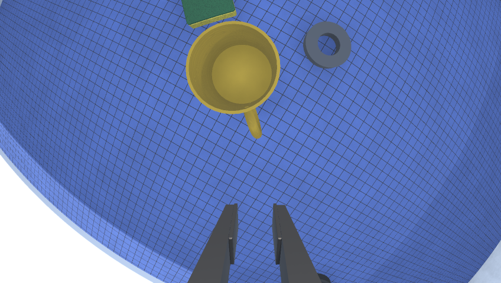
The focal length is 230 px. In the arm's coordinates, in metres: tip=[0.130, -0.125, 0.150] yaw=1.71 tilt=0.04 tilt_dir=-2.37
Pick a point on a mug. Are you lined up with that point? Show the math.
Mug: at (234, 69)
Going straight down, the gripper lands at: (259, 129)
Gap right in the picture ≈ -0.035 m
Gap up in the picture ≈ 0.085 m
Picture right, in the arm's axes = (cos(yaw), sin(yaw)) = (cos(1.71), sin(1.71)) = (-0.139, 0.990)
Picture up, in the arm's axes = (-sin(yaw), cos(yaw)) = (-0.990, -0.139)
Move = gap right * picture right + gap up * picture up = -0.035 * (-0.139, 0.990) + 0.085 * (-0.990, -0.139) = (-0.079, -0.046) m
New position = tip + move = (0.130, -0.125) + (-0.079, -0.046) = (0.051, -0.171) m
Length of the move = sqrt((-0.079)^2 + (-0.046)^2) = 0.091 m
Lined up (within 0.02 m)? 0.091 >= 0.02, so no
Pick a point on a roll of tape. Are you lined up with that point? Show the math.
Roll of tape: at (337, 38)
Going straight down, the gripper lands at: (259, 129)
Gap right in the picture ≈ 0.106 m
Gap up in the picture ≈ 0.131 m
Picture right, in the arm's axes = (cos(yaw), sin(yaw)) = (cos(1.71), sin(1.71)) = (-0.139, 0.990)
Picture up, in the arm's axes = (-sin(yaw), cos(yaw)) = (-0.990, -0.139)
Move = gap right * picture right + gap up * picture up = 0.106 * (-0.139, 0.990) + 0.131 * (-0.990, -0.139) = (-0.144, 0.087) m
New position = tip + move = (0.130, -0.125) + (-0.144, 0.087) = (-0.014, -0.038) m
Length of the move = sqrt((-0.144)^2 + 0.087^2) = 0.168 m
Lined up (within 0.02 m)? 0.168 >= 0.02, so no
